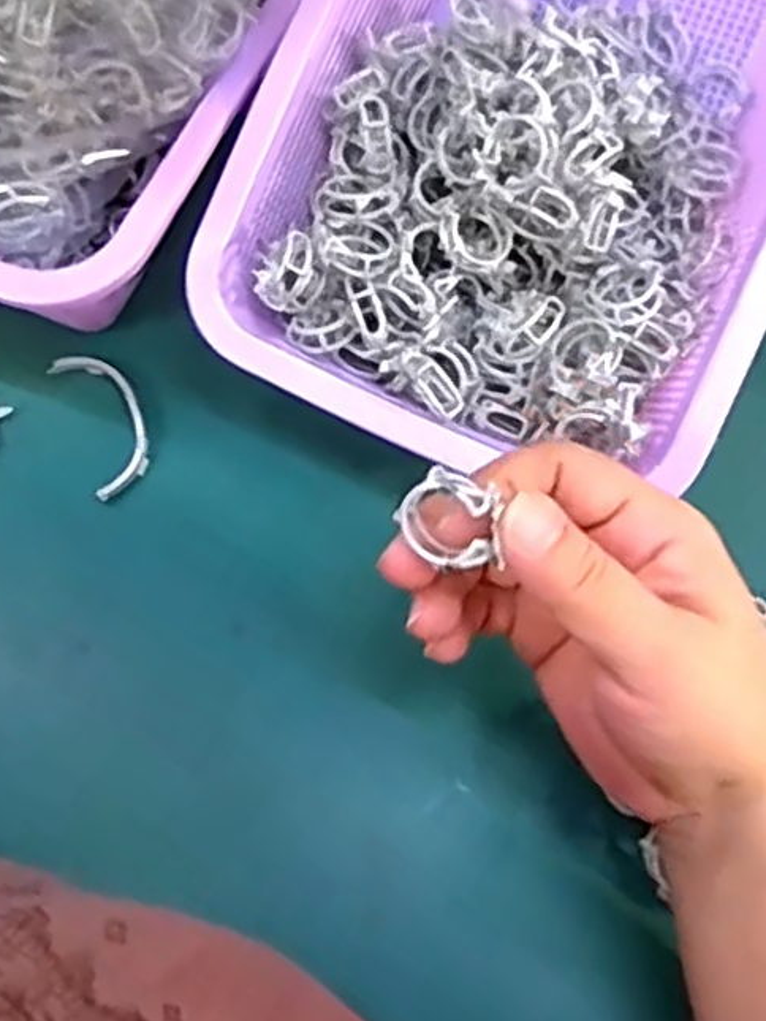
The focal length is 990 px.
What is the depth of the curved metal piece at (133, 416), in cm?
39.9
